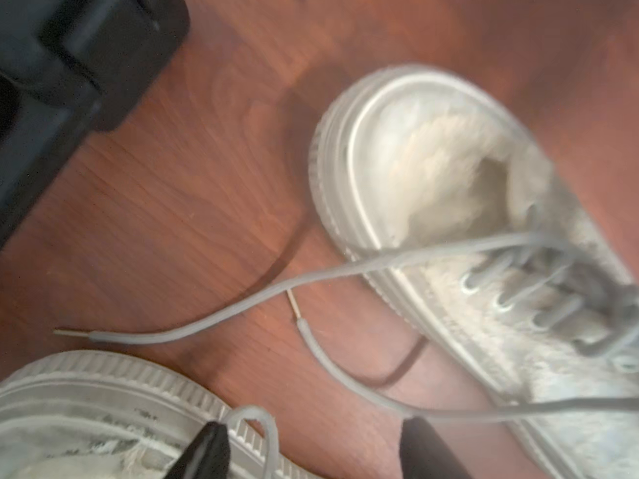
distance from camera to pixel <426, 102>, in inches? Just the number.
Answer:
5.5
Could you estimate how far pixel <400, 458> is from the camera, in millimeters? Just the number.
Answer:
94
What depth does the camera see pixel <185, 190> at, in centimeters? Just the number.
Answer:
17.6
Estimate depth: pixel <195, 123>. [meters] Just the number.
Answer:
0.176
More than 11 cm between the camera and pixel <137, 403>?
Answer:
Yes
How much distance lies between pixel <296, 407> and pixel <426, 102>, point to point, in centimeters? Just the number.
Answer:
15.8
